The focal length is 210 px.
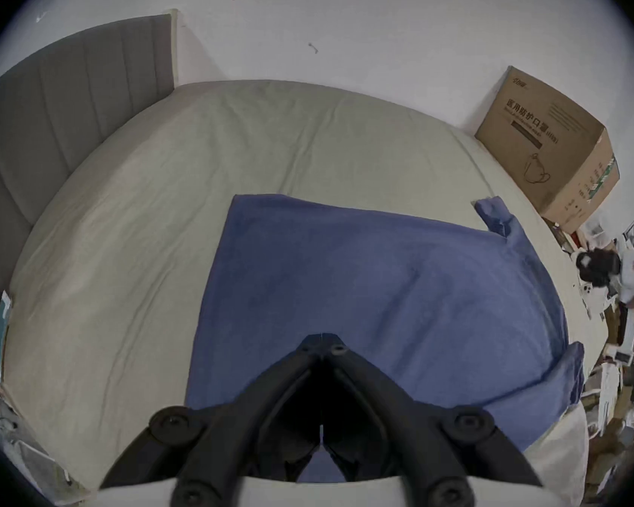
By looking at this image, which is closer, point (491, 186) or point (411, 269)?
point (411, 269)

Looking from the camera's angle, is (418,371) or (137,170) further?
(137,170)

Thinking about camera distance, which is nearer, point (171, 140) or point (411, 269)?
point (411, 269)

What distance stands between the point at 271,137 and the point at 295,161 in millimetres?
98

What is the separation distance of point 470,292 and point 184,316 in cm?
34.9

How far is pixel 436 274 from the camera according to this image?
254 millimetres

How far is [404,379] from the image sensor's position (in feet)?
0.577

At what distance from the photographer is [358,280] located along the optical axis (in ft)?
0.757

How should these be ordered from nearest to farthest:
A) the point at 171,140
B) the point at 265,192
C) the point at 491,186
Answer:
1. the point at 265,192
2. the point at 171,140
3. the point at 491,186

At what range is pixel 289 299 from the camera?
20.6 centimetres

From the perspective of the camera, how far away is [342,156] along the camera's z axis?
0.375 meters

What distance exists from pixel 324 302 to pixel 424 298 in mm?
122

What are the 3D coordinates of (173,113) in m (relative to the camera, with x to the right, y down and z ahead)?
(-0.395, -0.379, 0.417)

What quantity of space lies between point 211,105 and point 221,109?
63mm

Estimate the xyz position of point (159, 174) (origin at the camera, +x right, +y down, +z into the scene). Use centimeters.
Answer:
(-26.1, -12.9, 27.6)

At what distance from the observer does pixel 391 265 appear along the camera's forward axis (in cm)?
25.0

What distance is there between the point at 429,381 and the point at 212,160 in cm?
43.1

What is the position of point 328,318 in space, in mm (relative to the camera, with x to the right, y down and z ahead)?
(11, 63, 201)

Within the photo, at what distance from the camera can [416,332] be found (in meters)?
0.206

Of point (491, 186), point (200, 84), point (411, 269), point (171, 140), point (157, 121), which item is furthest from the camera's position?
point (200, 84)

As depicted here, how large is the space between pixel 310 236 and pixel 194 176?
207 mm

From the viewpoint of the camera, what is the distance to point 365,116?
54.6 cm

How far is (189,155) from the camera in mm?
311
